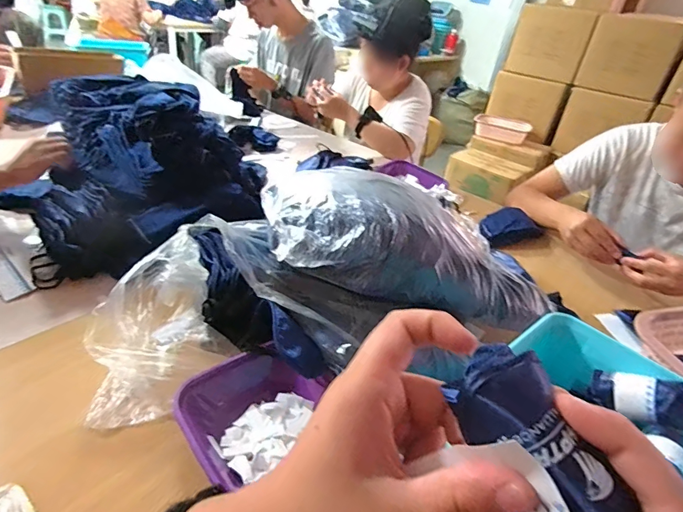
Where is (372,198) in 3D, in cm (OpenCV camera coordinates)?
(4.4, -8.3, 60.0)

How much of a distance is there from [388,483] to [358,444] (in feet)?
0.068

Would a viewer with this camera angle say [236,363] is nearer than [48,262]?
Yes

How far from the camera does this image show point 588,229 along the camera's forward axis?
866mm

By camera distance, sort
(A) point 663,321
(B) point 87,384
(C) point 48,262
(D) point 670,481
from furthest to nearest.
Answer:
(C) point 48,262, (A) point 663,321, (B) point 87,384, (D) point 670,481

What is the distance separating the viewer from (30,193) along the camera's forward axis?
88.3 cm

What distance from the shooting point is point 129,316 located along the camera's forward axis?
1.923ft

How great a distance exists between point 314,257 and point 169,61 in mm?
1187

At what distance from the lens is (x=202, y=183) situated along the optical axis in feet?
2.712

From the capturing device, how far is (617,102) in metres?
2.411

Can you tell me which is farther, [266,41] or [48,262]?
[266,41]

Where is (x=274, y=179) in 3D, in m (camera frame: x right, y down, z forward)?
(-0.191, -0.218, 1.194)

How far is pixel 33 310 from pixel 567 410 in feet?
2.408

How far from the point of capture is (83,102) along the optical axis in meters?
1.060

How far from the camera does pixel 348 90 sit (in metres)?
1.517

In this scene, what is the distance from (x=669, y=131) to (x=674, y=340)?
480 mm

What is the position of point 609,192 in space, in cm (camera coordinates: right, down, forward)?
(70.0, -16.7, 111.7)

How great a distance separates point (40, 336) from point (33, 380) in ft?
0.278

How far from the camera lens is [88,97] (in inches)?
41.43

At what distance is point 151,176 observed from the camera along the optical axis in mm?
772

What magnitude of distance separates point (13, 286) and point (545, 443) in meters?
0.792

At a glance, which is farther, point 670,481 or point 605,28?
point 605,28

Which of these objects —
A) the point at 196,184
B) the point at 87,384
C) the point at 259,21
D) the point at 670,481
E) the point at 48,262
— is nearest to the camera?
the point at 670,481
